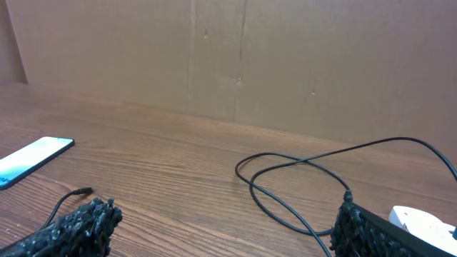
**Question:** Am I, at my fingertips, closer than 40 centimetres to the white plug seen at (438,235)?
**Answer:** Yes.

